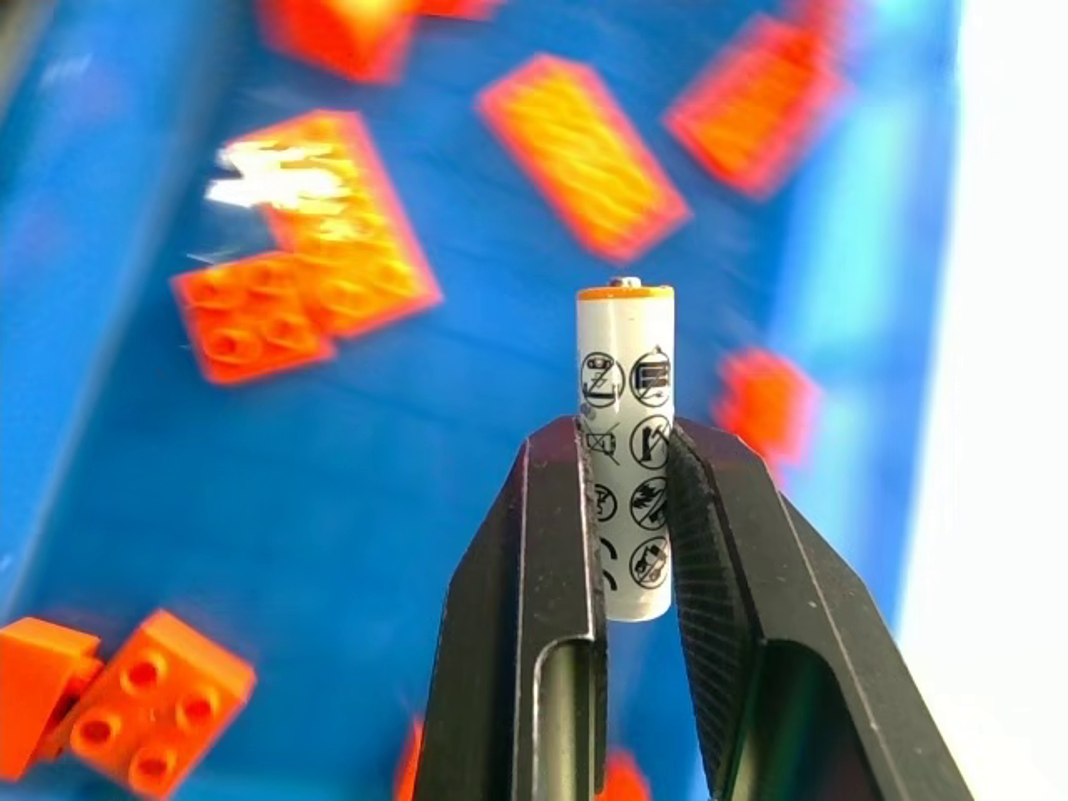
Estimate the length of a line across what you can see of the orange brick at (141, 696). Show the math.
True size ~ 3.0 cm
Endpoints: (105, 667), (207, 748)
Apparent size = sqrt((207 - 105)**2 + (748 - 667)**2) = 130 px
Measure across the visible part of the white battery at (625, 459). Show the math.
True size ~ 5.0 cm
Endpoints: (625, 279), (625, 619)
Apparent size = 619 - 279 = 340 px
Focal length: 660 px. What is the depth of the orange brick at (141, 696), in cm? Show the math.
Depth = focal length * true size / apparent size = 660 * 3.0 / 130 = 15.2 cm
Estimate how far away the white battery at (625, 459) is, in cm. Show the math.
Depth = focal length * true size / apparent size = 660 * 5.0 / 340 = 9.7 cm
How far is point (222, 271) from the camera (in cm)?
17.0
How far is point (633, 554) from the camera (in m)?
0.096
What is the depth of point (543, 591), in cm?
6.3
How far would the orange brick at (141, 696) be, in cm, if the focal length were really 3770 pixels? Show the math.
Depth = focal length * true size / apparent size = 3770 * 3.0 / 130 = 87.0 cm
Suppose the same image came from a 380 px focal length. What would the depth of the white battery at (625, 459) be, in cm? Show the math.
Depth = focal length * true size / apparent size = 380 * 5.0 / 340 = 5.6 cm
